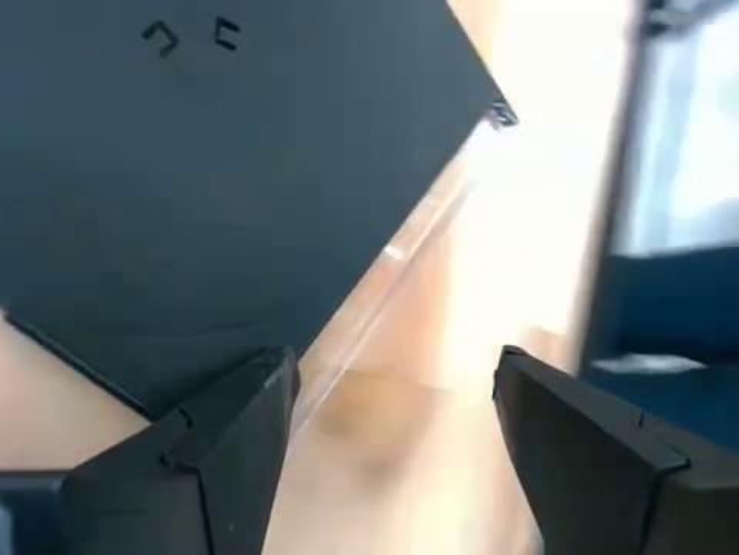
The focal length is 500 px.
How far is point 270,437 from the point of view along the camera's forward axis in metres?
0.09

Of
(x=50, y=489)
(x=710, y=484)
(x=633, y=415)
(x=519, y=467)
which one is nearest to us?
(x=50, y=489)

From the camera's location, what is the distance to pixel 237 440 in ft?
0.24

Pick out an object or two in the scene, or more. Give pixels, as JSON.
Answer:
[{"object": "dark jewel case", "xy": [177, 170]}]

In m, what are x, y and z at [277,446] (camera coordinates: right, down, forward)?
(-0.018, 0.032, 0.094)

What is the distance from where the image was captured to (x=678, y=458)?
0.205 feet

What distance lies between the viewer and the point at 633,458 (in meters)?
0.06

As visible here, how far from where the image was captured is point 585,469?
0.07 meters

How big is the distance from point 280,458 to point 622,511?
5.9 cm

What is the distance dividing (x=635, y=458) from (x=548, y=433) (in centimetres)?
2.1

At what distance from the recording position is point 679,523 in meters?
0.06

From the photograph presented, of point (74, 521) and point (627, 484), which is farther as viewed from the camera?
point (627, 484)

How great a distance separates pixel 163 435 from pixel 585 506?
0.201ft

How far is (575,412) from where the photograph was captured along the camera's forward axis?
7.6 cm

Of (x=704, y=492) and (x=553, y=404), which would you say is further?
(x=553, y=404)

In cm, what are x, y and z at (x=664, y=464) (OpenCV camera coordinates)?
(3.5, 2.2, 6.1)

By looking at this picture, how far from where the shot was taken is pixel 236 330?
9.1cm
